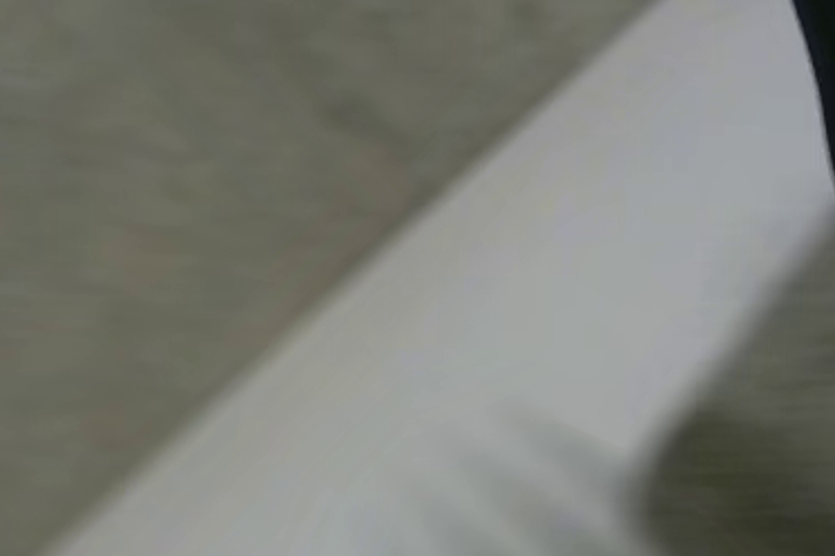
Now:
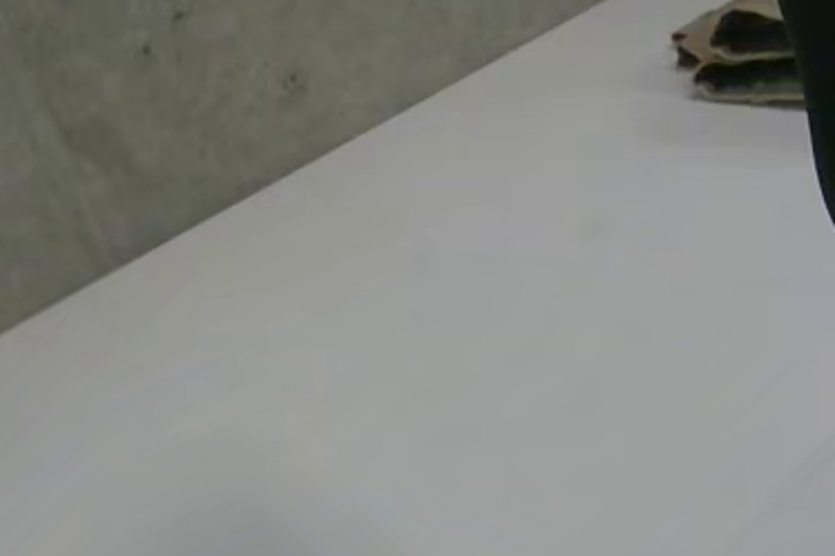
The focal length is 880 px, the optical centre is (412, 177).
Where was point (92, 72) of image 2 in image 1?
[332, 49]
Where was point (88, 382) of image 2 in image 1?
[398, 330]
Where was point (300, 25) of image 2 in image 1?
out of view
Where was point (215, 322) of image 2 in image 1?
[505, 247]
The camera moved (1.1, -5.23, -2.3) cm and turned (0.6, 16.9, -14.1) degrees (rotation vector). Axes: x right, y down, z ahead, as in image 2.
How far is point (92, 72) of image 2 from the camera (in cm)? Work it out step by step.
Same point in image 1: (332, 49)
Lens distortion: small
Without the rotation = (332, 49) rotated by (-0.6, -16.9, 14.1) degrees = (94, 0)
Disparity in y = 0 - 72 = -72 px
Pixels from centre = 0 - 177 = -177 px
Depth = (focal length × move down - pixels from centre × move ahead) / disparity = (880 × (-5.23) - (-177) × (-2.3)) / (-72) = (-4602.4 - 407.1) / (-72) = -5009.5 / (-72) = 69.6 cm
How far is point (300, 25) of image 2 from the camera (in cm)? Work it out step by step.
Same point in image 1: out of view, so can't triangulate
Depth by eye ≈ 78.5 cm
